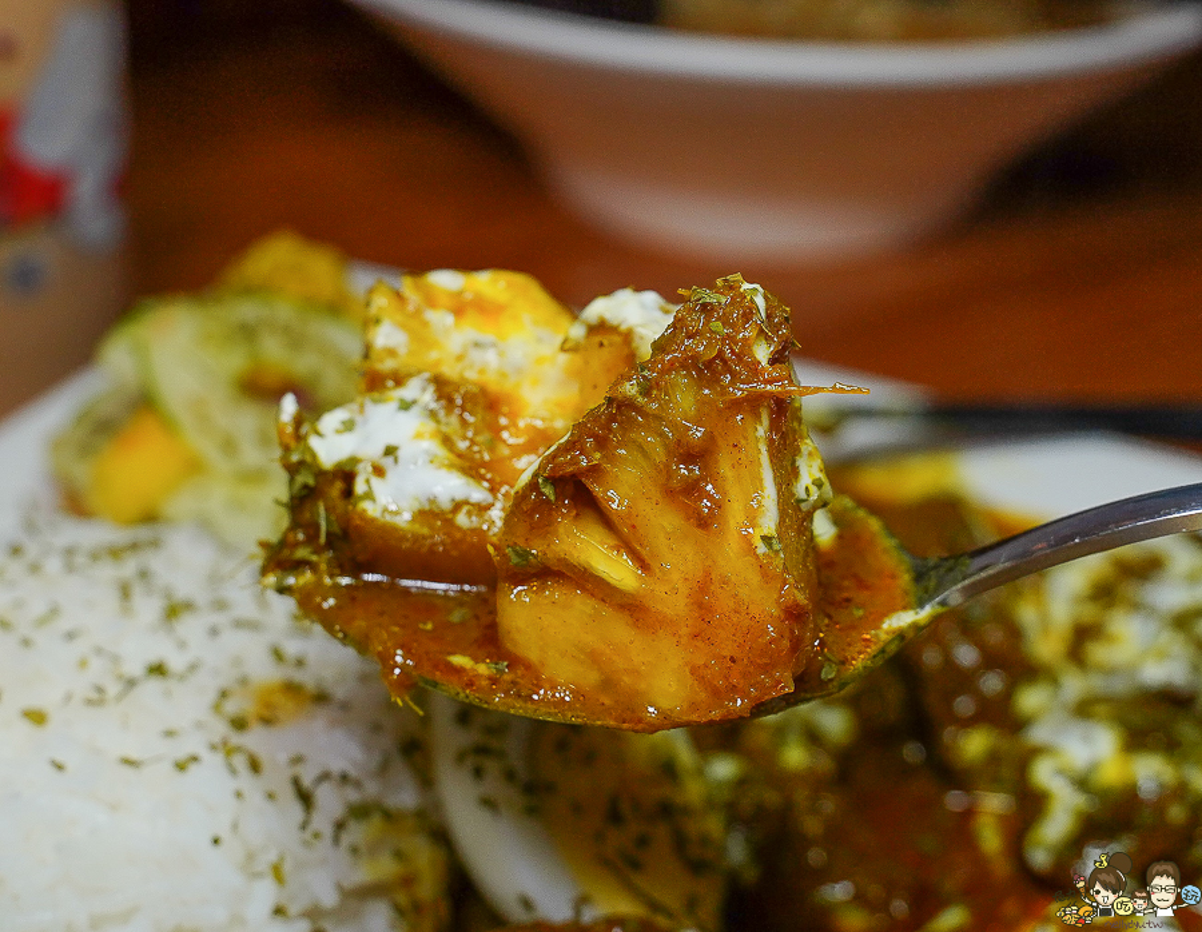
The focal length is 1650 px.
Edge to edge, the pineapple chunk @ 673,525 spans 0.029 metres.
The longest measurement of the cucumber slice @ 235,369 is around 0.040 metres.
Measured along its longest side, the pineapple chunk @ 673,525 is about 0.042 metres.
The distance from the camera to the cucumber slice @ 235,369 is 0.257 metres.
